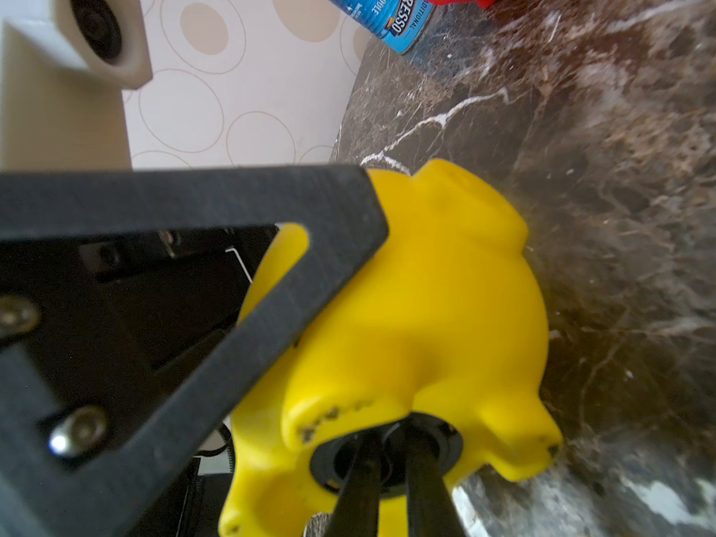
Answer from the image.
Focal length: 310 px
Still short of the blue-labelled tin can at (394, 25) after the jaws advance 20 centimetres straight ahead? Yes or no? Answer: Yes.
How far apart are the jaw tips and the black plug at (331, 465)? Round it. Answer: 2 centimetres.
